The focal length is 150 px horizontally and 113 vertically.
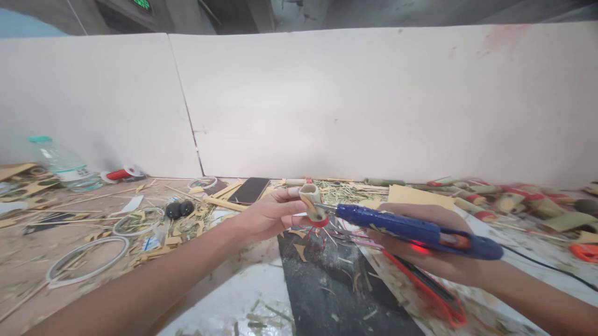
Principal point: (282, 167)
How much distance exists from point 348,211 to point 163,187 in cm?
54.6

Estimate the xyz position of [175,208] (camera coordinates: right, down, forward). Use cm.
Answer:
(-24.8, 12.7, 34.2)

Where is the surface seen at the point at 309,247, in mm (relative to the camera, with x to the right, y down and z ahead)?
(50, 191, 265)

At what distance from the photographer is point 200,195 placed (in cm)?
42.2

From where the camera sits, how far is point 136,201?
0.391 m

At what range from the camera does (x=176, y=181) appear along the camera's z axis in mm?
499

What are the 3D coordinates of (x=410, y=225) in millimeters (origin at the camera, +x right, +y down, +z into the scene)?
(102, 62, 117)

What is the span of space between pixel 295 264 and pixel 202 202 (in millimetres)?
286

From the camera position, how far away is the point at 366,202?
1.274 feet

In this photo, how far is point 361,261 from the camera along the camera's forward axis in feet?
0.799

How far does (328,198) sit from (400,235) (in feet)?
0.933

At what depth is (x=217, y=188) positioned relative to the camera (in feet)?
1.495

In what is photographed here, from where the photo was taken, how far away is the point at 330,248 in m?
0.264

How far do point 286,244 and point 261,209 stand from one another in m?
0.145

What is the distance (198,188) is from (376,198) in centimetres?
51.8

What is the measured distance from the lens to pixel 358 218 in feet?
0.435

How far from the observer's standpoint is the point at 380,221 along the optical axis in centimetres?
12.5
